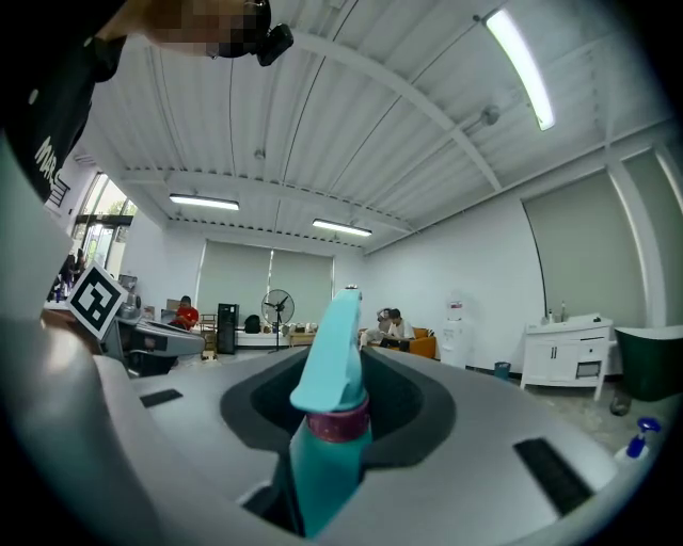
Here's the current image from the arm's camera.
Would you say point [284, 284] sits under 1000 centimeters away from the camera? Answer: Yes
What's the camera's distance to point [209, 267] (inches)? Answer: 124 inches
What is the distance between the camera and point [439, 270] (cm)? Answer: 270 centimeters
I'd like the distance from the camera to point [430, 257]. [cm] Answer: 288 centimeters
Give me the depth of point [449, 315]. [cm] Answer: 218 centimeters
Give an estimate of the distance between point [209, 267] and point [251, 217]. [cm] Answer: 160 centimeters
